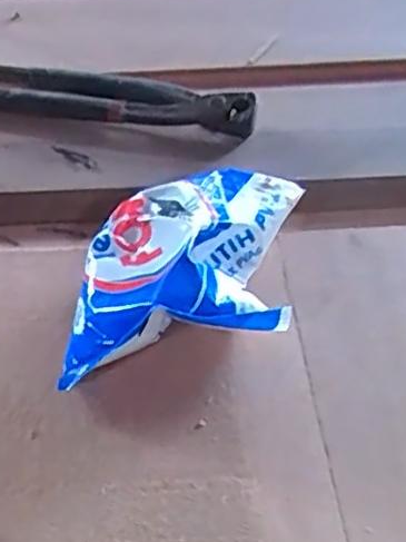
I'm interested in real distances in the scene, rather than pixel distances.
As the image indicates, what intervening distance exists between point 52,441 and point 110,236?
4.60 inches

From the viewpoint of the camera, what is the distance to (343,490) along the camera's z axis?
1.172 feet

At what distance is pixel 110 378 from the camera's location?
39.0 cm

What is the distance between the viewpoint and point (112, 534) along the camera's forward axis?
0.333 metres

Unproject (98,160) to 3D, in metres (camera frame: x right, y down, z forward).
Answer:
(-0.069, -0.071, 0.488)

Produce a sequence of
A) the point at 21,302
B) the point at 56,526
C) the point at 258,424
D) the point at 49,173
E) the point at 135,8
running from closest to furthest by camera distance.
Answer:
the point at 56,526 < the point at 258,424 < the point at 21,302 < the point at 49,173 < the point at 135,8

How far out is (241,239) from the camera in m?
0.426

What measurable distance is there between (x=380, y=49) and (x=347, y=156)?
0.153m

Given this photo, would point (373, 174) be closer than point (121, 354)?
No

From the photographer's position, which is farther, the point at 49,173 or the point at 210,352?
the point at 49,173

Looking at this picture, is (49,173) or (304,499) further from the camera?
(49,173)

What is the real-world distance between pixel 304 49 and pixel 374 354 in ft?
0.906

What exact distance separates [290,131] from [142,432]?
0.794 feet

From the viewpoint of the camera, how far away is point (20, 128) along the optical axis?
0.500 m

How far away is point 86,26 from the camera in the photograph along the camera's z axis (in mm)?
615

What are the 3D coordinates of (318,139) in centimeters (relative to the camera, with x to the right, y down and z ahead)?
(7.5, -8.5, 51.1)

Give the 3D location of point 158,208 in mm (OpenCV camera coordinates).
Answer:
(-26, -35, 423)

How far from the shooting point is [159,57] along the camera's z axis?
58.2 centimetres

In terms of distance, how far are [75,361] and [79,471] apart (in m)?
0.061

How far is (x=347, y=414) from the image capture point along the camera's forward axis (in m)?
0.388

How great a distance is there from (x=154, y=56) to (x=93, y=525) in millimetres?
377

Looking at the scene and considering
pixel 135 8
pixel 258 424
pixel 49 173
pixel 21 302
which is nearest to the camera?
pixel 258 424

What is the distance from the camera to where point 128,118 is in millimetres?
501
